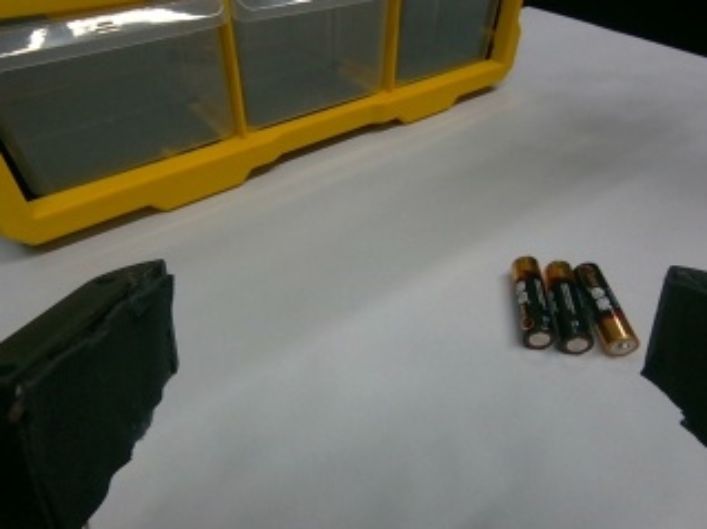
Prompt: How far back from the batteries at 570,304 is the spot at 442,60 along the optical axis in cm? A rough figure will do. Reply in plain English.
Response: Taking the batteries at 570,304 as the reference, the spot at 442,60 is farther away by 16 centimetres.

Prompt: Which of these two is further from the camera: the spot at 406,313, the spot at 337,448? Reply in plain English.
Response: Of the spot at 406,313 and the spot at 337,448, the one farther from the camera is the spot at 406,313.

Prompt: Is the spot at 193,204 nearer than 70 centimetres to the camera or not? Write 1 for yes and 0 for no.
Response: 1

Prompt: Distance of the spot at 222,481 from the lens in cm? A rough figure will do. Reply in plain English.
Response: The photo places the spot at 222,481 at a depth of 17 centimetres.

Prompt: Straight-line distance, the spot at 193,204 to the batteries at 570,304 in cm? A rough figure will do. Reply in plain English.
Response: The spot at 193,204 and the batteries at 570,304 are 21 centimetres apart.

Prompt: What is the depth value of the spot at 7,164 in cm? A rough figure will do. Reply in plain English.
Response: From the viewpoint of this photo, the spot at 7,164 is 23 centimetres away.

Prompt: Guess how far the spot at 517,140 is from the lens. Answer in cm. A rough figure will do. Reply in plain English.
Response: In this image, the depth of the spot at 517,140 is roughly 36 centimetres.

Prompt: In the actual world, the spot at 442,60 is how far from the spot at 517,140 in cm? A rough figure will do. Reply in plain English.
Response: The real-world distance between the spot at 442,60 and the spot at 517,140 is approximately 9 centimetres.

